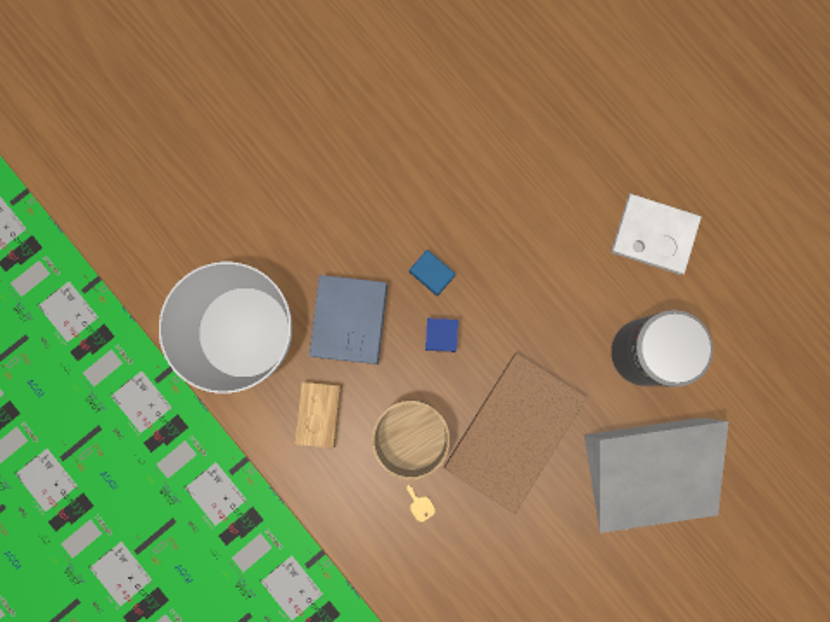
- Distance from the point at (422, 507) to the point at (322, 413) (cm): 14.8
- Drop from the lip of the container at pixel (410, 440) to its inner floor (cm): 6.2
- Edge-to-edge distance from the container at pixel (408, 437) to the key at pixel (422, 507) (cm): 1.4
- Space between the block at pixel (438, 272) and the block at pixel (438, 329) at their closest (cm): 2.7
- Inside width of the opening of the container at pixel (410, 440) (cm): 7.3
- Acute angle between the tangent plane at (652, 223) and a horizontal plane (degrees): 0
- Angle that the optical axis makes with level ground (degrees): 85
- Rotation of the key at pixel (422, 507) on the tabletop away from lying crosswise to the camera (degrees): 57
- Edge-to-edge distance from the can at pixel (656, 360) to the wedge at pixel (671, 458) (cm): 4.3
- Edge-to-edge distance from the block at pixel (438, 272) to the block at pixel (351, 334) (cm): 2.8
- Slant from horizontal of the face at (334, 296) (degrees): 0
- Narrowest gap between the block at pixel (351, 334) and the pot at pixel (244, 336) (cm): 2.0
